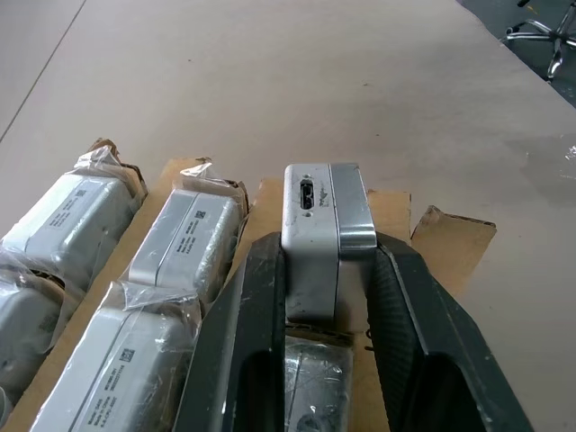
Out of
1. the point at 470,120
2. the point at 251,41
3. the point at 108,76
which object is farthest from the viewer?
the point at 251,41

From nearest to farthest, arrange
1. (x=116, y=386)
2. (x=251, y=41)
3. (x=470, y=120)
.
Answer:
(x=116, y=386)
(x=470, y=120)
(x=251, y=41)

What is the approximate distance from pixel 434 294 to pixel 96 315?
0.084 m

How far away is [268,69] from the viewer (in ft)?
0.870

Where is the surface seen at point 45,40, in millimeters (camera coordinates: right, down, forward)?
(-202, -149, 291)

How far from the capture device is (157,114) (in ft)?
0.748

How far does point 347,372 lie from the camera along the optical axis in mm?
87

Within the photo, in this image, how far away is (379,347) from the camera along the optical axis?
85 millimetres

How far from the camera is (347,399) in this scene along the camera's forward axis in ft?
0.273

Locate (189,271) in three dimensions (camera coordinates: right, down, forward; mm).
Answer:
(-28, 15, 102)

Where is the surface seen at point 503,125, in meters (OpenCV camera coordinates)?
(0.139, -0.060, 0.226)

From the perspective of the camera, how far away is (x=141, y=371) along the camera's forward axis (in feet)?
0.274

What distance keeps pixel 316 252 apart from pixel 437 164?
15.0cm

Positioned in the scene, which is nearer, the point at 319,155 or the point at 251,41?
the point at 319,155

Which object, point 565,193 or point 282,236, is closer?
point 282,236

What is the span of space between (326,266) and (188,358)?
45 mm

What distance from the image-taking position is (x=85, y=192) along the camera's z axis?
0.124 m

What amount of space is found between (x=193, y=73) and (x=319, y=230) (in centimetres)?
22.2

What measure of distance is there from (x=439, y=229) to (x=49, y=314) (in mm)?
128

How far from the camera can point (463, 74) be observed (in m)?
0.265

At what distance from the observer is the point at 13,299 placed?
9.8cm

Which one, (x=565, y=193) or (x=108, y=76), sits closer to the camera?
(x=565, y=193)

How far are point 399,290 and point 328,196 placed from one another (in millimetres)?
33
